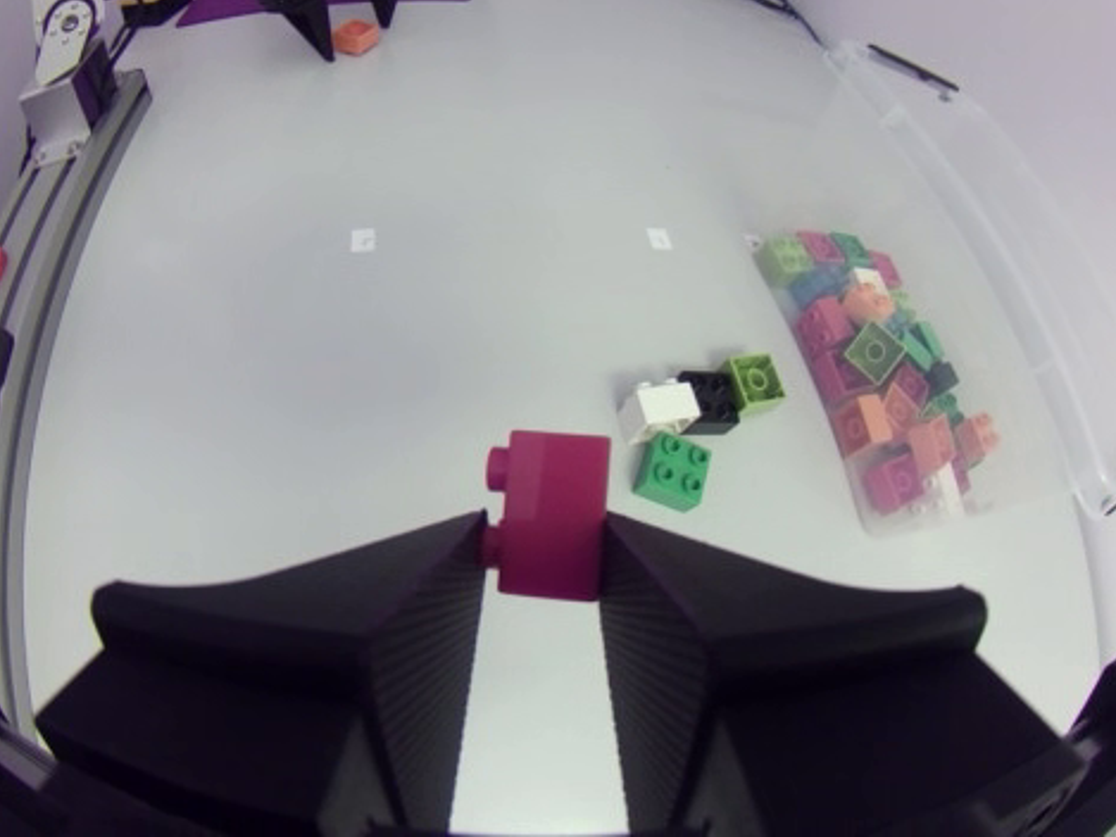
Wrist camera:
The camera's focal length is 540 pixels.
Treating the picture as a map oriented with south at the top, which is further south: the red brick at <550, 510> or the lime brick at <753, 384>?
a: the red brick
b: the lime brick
b
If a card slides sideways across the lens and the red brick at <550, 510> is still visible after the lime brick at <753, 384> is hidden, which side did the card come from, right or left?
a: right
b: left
a
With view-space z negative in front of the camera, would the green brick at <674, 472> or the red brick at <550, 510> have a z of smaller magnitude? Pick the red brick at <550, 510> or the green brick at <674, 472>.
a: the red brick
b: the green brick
a
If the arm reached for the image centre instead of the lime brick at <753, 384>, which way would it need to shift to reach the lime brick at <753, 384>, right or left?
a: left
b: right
b
